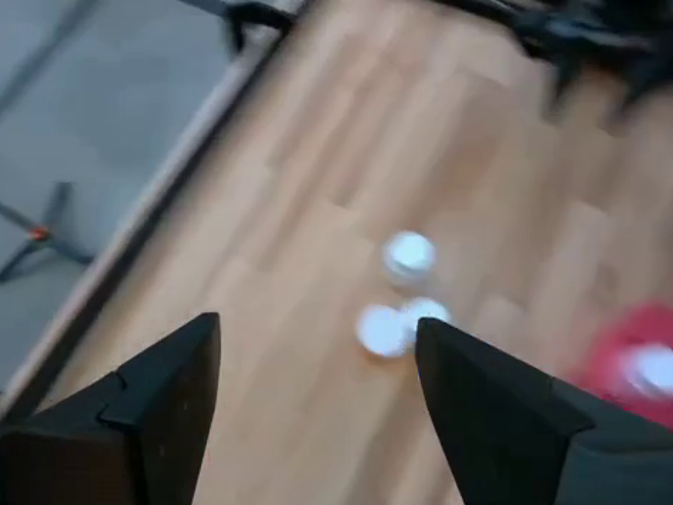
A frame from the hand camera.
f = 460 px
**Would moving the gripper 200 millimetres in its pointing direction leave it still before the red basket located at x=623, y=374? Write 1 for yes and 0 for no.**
1

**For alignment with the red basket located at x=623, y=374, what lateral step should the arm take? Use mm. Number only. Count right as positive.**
+293

